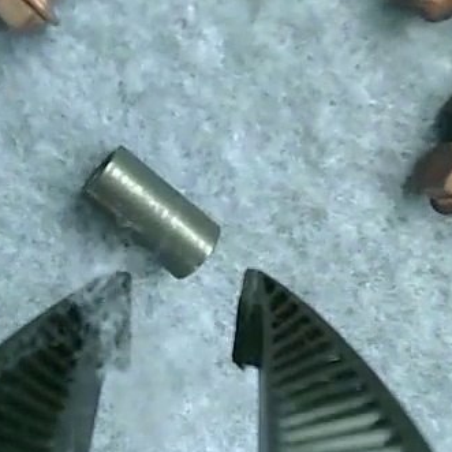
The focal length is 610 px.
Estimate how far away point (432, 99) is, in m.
0.16
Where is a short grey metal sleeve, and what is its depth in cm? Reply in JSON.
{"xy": [150, 212], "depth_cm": 14.8}
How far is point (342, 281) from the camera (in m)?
0.17
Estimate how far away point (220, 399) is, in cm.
18.0
